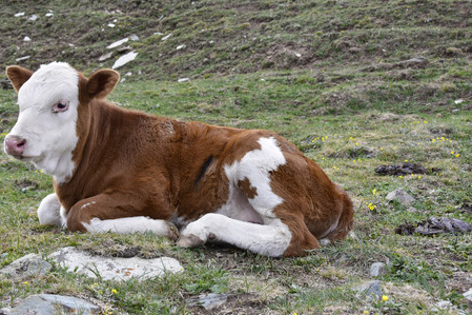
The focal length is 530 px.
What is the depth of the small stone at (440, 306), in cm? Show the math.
Edges: (431, 308), (453, 305)
Actual span: about 16.9 cm
Span in pixels = sqrt((453 - 431)^2 + (308 - 305)^2) = 22 px
Depth = focal length * actual span / span in pixels = 530 * 16.9 / 22 = 407.1 cm
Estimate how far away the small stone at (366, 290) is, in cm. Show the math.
Edges: (353, 290), (382, 290)
Actual span: about 22.8 cm
Span in pixels = 382 - 353 = 29 px
Depth = focal length * actual span / span in pixels = 530 * 22.8 / 29 = 416.7 cm
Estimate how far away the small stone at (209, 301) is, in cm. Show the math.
Edges: (187, 301), (226, 301)
Actual span: about 30.3 cm
Span in pixels = 226 - 187 = 39 px
Depth = focal length * actual span / span in pixels = 530 * 30.3 / 39 = 411.8 cm
